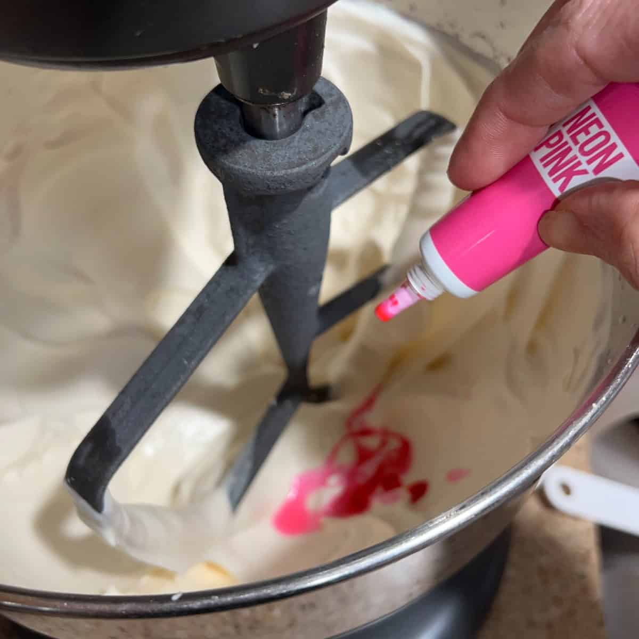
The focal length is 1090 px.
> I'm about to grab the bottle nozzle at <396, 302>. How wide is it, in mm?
About 6 millimeters
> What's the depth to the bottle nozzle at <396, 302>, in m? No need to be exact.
About 0.32 meters
